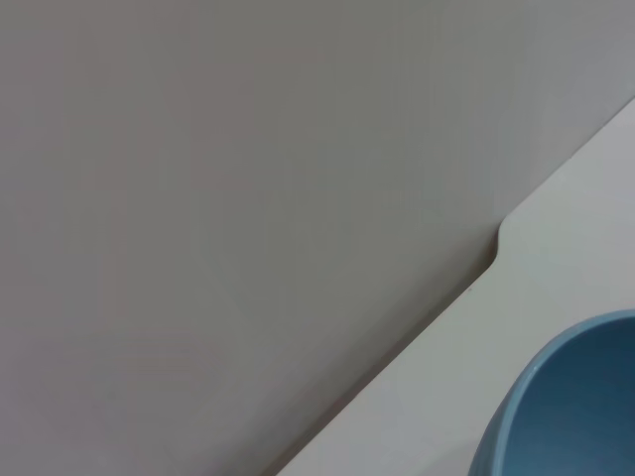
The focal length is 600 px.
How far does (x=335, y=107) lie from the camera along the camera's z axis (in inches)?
12.82

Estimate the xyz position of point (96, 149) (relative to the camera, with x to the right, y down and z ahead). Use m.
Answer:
(-0.085, -0.037, 0.243)

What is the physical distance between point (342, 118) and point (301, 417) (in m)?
0.210

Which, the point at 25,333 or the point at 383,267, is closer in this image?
the point at 25,333

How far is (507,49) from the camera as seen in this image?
16.58 inches

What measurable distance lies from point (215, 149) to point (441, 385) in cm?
22.6

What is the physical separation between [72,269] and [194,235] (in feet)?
0.195

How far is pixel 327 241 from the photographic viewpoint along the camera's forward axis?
36.8 cm

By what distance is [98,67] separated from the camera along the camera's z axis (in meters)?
0.230

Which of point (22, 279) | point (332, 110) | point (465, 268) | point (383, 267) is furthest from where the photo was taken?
point (465, 268)

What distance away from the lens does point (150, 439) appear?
0.331 m

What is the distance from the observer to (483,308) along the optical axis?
1.465 feet

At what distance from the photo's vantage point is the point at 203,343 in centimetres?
33.0

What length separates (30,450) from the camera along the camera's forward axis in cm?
28.2

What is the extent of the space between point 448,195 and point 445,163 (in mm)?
30

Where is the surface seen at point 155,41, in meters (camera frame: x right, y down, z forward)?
(-0.061, -0.079, 0.240)

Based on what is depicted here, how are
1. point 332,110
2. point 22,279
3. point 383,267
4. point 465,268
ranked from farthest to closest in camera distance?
point 465,268
point 383,267
point 332,110
point 22,279

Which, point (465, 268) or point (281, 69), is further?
point (465, 268)

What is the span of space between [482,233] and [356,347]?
0.152m

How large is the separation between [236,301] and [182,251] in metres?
0.054

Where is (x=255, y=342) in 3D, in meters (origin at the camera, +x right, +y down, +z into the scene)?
(-0.033, 0.061, 0.359)

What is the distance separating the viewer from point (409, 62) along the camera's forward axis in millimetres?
353
